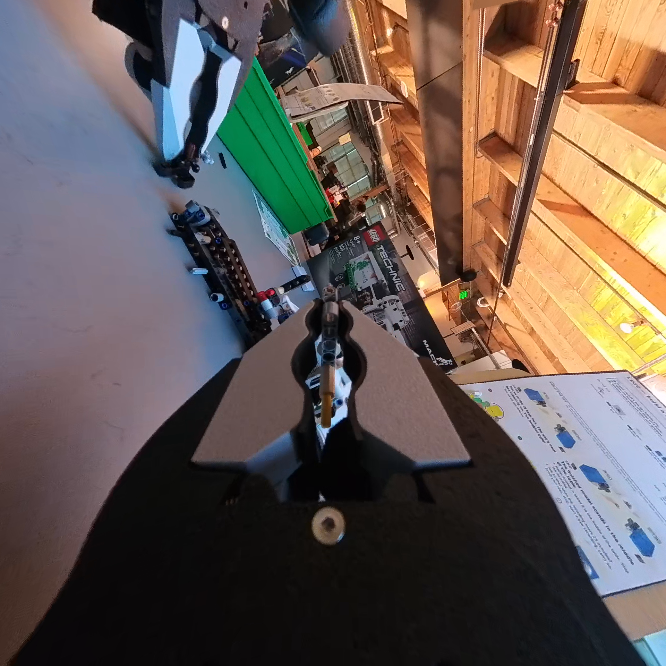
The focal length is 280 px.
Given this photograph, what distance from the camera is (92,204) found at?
0.162 meters

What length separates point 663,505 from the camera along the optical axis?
1.267 ft

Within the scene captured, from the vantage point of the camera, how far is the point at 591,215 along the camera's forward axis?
3333mm

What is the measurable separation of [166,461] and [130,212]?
0.194 meters

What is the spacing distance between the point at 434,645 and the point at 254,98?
0.552m

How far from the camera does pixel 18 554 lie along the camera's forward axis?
3.22 inches

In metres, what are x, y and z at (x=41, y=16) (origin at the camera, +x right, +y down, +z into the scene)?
(-0.200, -0.218, 0.192)

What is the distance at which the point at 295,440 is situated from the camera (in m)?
0.070

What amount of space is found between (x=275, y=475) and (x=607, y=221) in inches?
181.26

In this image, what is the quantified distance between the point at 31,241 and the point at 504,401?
578 mm

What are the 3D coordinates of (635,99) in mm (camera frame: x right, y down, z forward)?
(2532, -1957, 2341)

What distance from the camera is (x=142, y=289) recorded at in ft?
0.551

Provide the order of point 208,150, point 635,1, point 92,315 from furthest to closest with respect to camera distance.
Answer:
point 635,1 → point 208,150 → point 92,315

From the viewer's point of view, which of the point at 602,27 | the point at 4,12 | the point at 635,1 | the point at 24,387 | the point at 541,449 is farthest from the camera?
the point at 602,27

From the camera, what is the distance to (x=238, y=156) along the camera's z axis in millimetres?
473

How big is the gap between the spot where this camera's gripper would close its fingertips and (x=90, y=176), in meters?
0.167

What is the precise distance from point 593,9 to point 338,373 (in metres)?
4.138

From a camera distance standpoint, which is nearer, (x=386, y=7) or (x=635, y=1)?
(x=635, y=1)

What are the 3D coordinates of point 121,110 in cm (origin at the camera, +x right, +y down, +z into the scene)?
(-17.4, -18.4, 23.1)

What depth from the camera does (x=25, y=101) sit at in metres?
0.150

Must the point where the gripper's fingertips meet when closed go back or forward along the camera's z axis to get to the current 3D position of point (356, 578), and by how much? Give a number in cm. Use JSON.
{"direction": "back", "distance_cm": 10.9}

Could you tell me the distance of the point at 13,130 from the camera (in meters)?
0.137

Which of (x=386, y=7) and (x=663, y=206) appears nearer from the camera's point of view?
(x=663, y=206)

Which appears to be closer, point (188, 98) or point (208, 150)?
point (188, 98)

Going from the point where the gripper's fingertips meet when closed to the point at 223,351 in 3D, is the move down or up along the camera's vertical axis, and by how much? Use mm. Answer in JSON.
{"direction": "down", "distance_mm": 29}

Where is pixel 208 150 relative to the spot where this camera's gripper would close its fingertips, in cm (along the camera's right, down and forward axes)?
(-16.8, -23.3, 22.7)

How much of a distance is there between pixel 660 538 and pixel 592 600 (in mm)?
537
